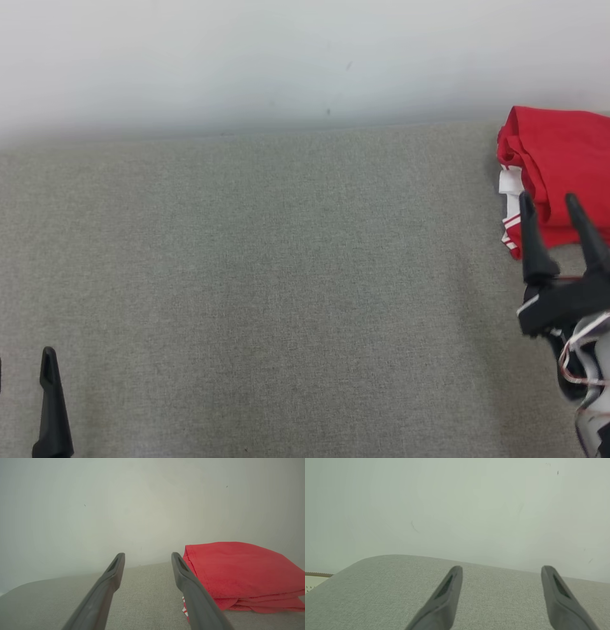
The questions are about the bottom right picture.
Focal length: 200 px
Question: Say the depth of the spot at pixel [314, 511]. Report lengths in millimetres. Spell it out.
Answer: six hundred forty-eight millimetres

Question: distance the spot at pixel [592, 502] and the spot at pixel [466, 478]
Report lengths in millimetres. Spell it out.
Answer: three hundred fifty millimetres

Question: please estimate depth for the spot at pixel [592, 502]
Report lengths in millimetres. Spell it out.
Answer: four hundred ninety millimetres

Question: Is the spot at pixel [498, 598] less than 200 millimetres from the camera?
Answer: no

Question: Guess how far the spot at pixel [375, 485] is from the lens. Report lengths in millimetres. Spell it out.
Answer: five hundred ninety-three millimetres

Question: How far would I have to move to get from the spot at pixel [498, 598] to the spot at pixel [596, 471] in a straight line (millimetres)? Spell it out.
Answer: four hundred thirty-six millimetres

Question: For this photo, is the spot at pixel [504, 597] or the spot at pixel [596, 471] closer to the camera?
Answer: the spot at pixel [504, 597]

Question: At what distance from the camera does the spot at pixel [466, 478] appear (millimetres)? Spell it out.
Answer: five hundred thirty-nine millimetres

